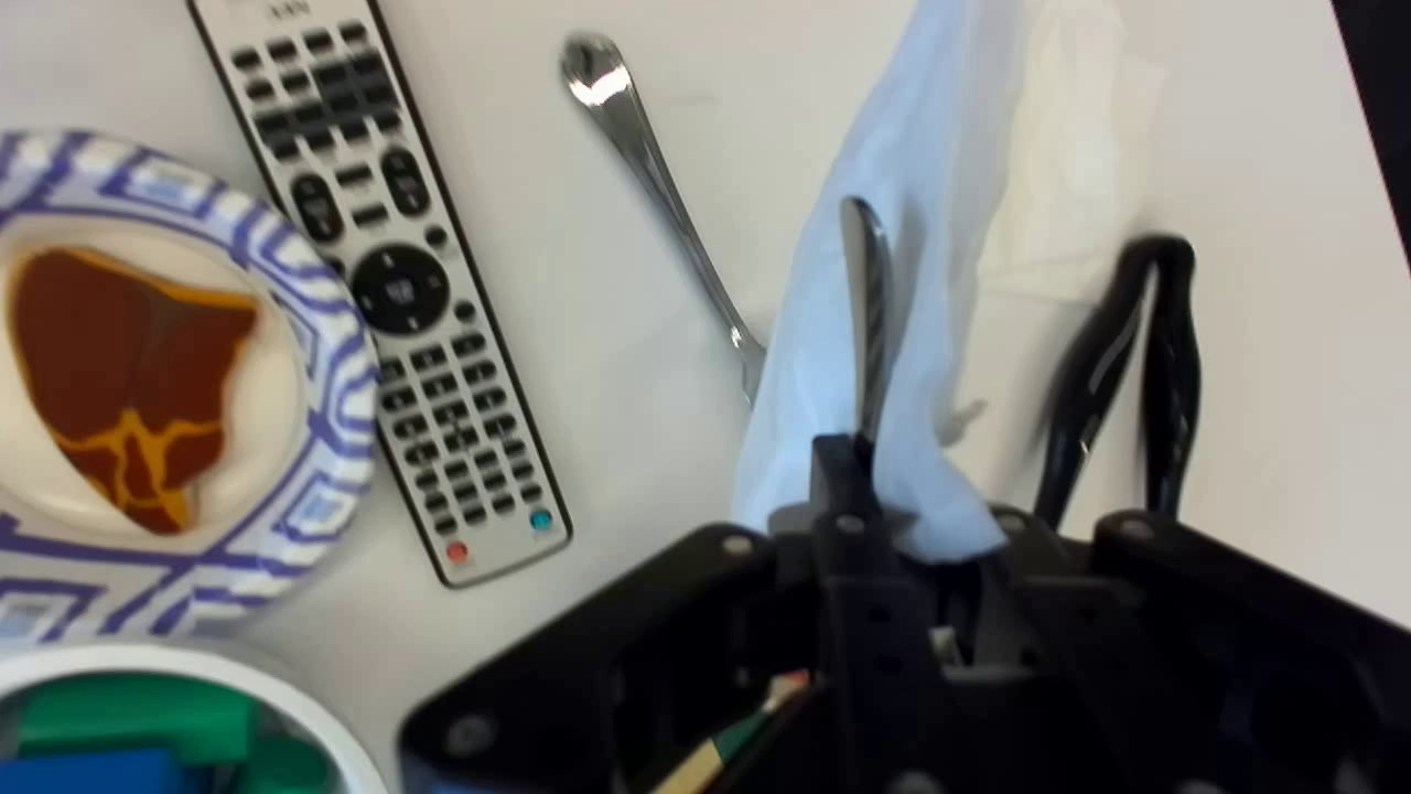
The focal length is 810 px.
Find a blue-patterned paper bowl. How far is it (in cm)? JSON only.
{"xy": [100, 580], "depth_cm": 26.0}
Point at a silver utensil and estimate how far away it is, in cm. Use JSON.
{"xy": [595, 70], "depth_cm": 28.0}
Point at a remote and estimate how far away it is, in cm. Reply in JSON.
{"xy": [301, 51], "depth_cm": 24.4}
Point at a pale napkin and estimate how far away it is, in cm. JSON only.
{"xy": [923, 156], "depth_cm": 14.3}
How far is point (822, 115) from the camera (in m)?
0.308
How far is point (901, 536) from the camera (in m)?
0.134
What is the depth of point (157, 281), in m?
0.259
